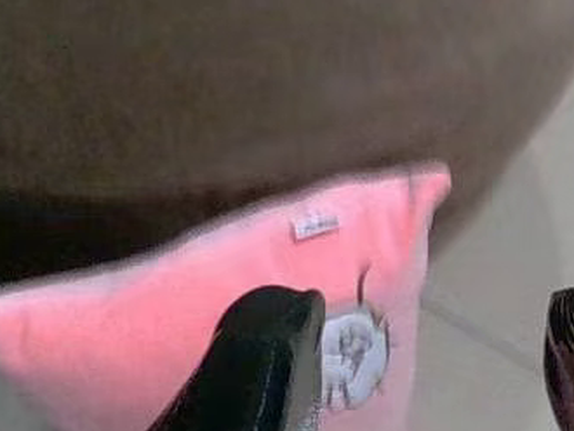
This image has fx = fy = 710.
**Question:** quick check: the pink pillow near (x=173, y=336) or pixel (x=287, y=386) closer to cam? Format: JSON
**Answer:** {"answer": "pixel (x=287, y=386)"}

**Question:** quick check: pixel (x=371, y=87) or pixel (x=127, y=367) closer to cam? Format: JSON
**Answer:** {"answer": "pixel (x=127, y=367)"}

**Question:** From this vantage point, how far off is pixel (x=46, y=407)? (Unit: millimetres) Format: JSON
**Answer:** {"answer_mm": 398}

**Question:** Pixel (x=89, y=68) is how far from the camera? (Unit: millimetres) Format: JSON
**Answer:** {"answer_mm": 426}

